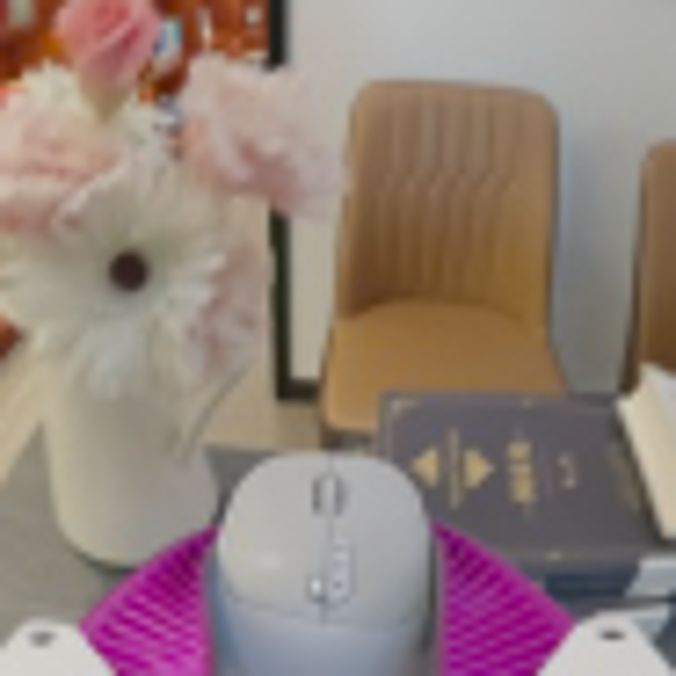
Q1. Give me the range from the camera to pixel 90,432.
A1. around 37.6 centimeters

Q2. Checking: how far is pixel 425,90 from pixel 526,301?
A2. around 44.6 centimeters

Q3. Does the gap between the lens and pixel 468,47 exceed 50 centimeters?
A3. yes

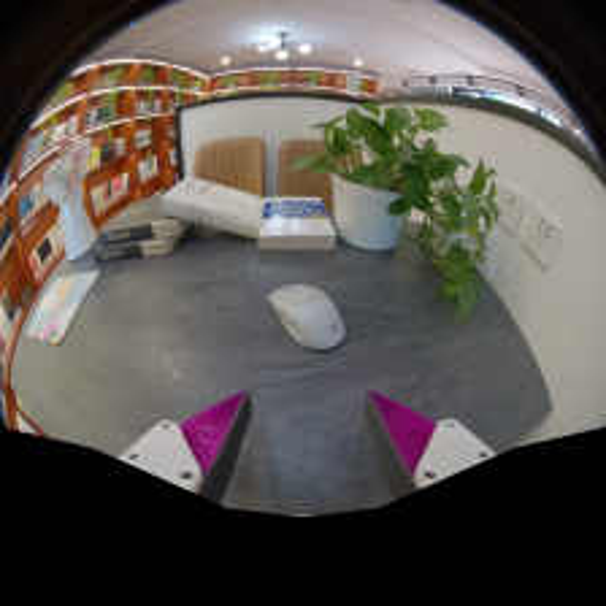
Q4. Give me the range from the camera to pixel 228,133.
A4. around 106.0 centimeters

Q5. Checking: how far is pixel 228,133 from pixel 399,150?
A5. around 124.9 centimeters

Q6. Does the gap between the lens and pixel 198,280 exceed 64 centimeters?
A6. no

